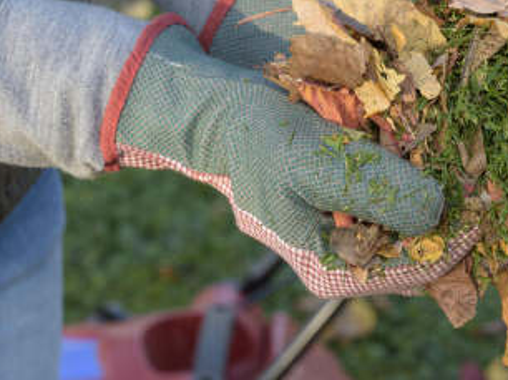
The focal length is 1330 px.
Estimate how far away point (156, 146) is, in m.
0.759
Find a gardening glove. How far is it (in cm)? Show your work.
Position in the image: (268, 158)
Edges: (122, 75), (447, 267)
Size in pixels = √((447 - 122)² + (267 - 75)²) = 377 px
Real size ≈ 21.4 cm
Depth = focal length × real size / size in pixels = 1330 × 21.4 / 377 = 75.5 cm
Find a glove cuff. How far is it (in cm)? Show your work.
Position in the image: (127, 85)
Edges: (105, 170), (163, 14)
Size in pixels = √((163 - 105)² + (170 - 14)²) = 166 px
Real size ≈ 9.3 cm
Depth = focal length × real size / size in pixels = 1330 × 9.3 / 166 = 74.5 cm
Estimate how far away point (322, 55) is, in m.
0.736
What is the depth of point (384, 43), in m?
0.756
